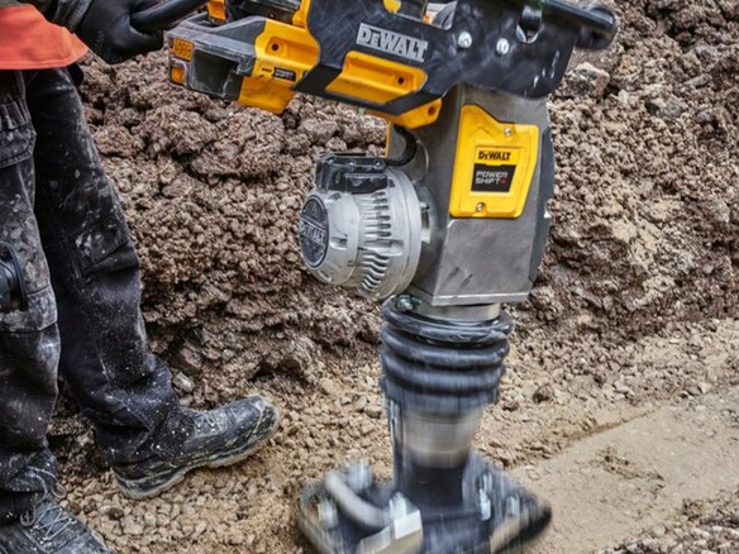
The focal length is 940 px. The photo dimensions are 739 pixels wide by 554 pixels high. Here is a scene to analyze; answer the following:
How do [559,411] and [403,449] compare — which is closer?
[403,449]

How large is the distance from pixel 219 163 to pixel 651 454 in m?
1.51

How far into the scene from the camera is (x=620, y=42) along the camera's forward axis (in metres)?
3.80

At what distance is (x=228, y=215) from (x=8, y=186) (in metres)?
0.96

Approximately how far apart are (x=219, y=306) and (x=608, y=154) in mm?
1585

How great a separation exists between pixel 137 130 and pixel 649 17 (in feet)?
7.63

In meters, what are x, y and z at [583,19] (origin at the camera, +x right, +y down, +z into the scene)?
(0.35, -0.41, 1.51)

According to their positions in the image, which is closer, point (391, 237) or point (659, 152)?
point (391, 237)

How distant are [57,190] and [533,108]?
107 cm

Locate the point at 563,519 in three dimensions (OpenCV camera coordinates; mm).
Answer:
(497, 620, 2403)

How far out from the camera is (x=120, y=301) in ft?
7.11

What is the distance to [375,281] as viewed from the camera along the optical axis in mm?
1529

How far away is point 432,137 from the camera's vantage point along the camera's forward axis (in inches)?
60.8

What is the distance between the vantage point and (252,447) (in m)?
2.41

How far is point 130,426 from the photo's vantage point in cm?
223

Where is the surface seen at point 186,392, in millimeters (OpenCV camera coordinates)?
(-495, 314, 2577)

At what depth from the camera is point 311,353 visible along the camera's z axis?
9.14 feet

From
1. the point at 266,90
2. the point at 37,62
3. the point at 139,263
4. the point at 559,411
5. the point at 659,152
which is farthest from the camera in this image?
the point at 659,152

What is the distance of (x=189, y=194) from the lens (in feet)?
8.83

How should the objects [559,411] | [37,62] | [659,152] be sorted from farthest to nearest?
[659,152] > [559,411] > [37,62]

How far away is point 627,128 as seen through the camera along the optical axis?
3.53m

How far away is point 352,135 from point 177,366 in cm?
94
